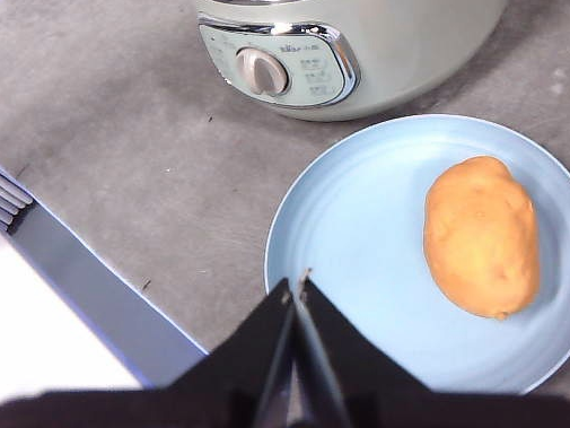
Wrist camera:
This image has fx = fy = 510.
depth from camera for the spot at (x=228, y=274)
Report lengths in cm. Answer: 38.1cm, roughly.
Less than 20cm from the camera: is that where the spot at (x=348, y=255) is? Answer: No
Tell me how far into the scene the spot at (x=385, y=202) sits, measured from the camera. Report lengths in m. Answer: 0.358m from the camera.
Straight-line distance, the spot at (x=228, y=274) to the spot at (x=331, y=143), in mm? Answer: ~131mm
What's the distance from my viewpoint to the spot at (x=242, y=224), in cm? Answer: Roughly 39.7cm from the viewpoint.
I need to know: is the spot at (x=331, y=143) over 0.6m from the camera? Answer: No
